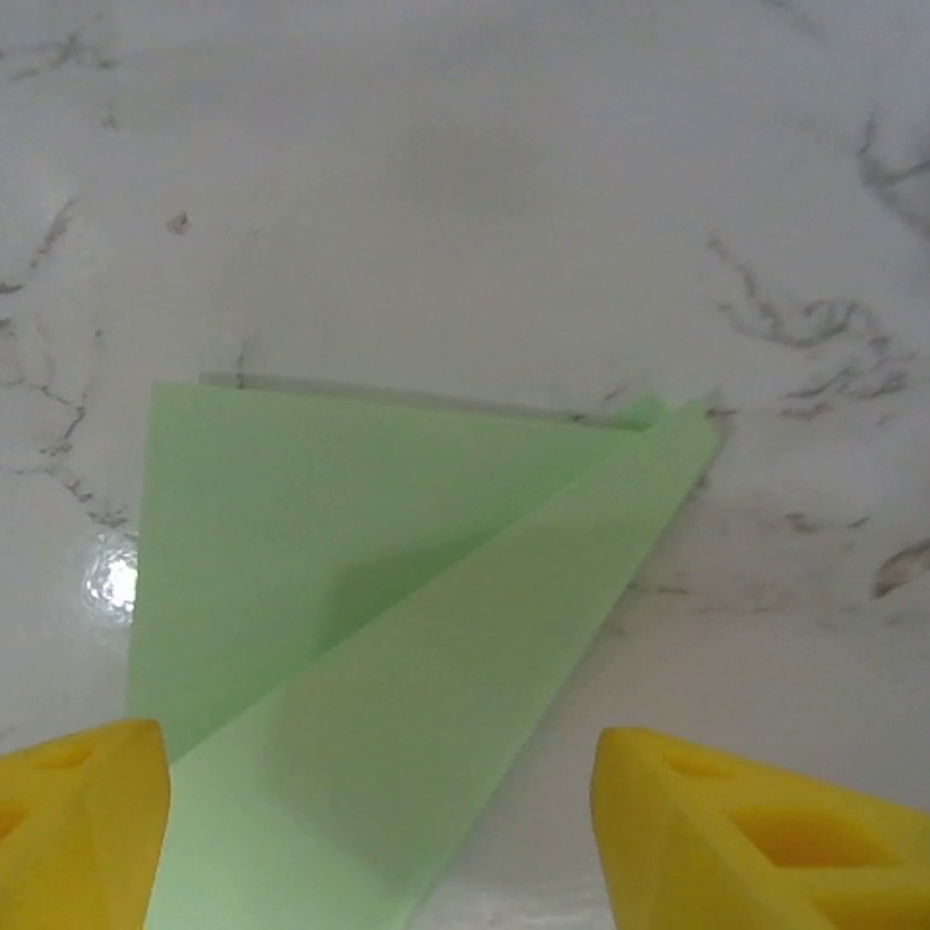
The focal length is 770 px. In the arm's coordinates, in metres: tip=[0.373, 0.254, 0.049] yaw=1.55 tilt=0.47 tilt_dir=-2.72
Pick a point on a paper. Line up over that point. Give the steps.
Paper: pixel (324, 805)
Where the gripper would land: (418, 703)
Error right in the image ≈ -0.016 m
Error up in the image ≈ -0.017 m
Image right, in the arm's axes = (cos(yaw), sin(yaw)) = (cos(1.55), sin(1.55)) = (0.021, 1.000)
Image up, in the arm's axes = (-sin(yaw), cos(yaw)) = (-1.000, 0.021)
Move = error right · image right + error up · image up = -0.016 · (0.021, 1.000) + (-0.017) · (-1.000, 0.021) = (0.017, -0.016) m
Goal = tip + move = (0.373, 0.254) + (0.017, -0.016) = (0.390, 0.238) m
Distance to move = √(0.017² + (-0.016)²) = 0.023 m
Lined up already (within 0.02 m)? 0.023 ≥ 0.02, so no
